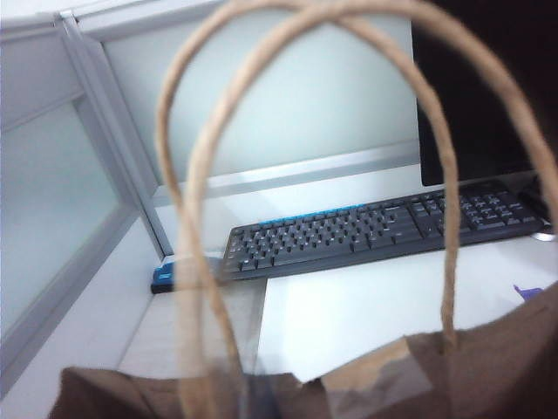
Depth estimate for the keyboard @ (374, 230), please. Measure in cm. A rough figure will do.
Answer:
59
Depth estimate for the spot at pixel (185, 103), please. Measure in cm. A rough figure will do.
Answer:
64
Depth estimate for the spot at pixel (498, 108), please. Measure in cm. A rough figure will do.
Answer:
49
